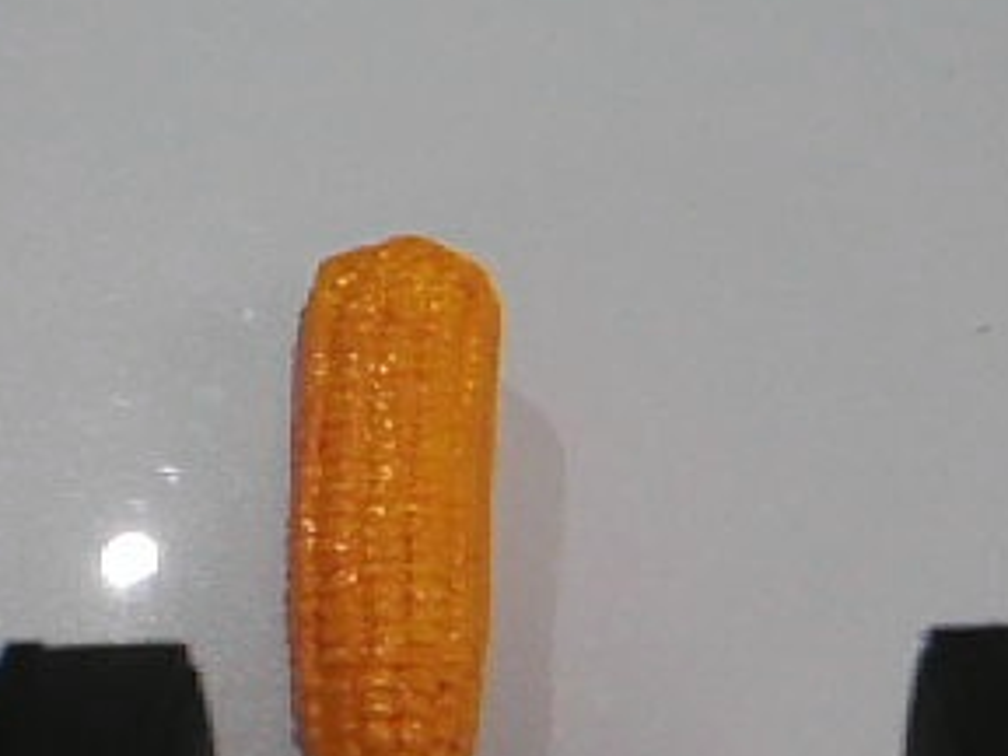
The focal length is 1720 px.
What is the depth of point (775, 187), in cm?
44.5
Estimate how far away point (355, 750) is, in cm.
32.8
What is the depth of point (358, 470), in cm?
35.3
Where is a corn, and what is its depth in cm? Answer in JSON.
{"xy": [400, 320], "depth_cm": 37.4}
